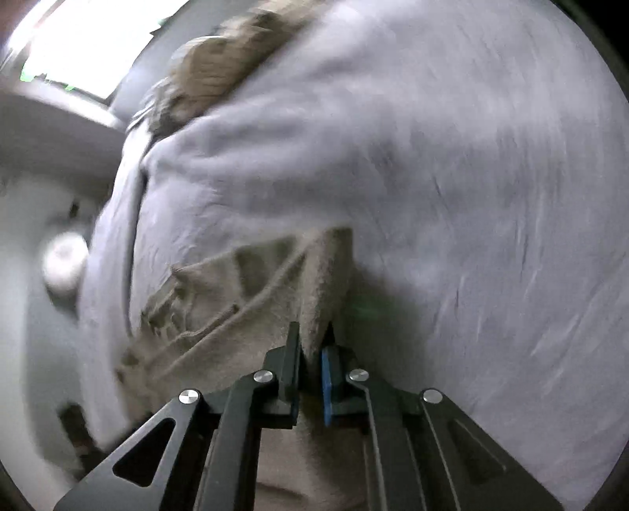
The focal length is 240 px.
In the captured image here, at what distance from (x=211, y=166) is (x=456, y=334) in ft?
0.872

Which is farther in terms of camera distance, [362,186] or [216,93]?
[216,93]

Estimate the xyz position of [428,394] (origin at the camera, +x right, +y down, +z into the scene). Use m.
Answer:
(0.040, 0.043, 0.066)

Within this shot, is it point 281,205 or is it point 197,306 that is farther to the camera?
point 197,306

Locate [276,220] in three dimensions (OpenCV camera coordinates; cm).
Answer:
(-2.5, -3.5, 18.3)

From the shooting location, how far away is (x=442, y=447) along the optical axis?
4.3cm

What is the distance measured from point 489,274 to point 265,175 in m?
0.173

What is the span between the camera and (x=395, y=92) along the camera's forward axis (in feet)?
0.420

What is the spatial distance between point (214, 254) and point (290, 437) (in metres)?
0.171

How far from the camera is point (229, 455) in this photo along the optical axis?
0.044 meters

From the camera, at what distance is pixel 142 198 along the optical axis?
494 mm

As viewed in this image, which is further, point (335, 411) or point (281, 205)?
point (281, 205)

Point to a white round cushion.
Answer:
[65,259]

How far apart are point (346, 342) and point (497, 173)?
4.93 inches

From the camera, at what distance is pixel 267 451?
115mm

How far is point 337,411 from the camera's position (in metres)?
0.067

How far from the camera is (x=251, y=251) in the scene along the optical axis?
0.595ft

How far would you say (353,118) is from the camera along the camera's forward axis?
0.457 ft
